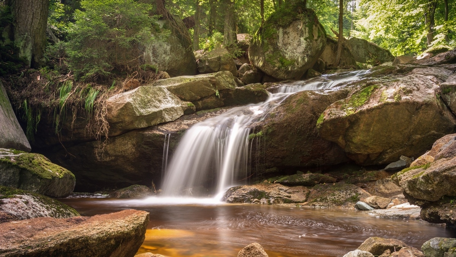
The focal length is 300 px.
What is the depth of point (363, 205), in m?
5.879
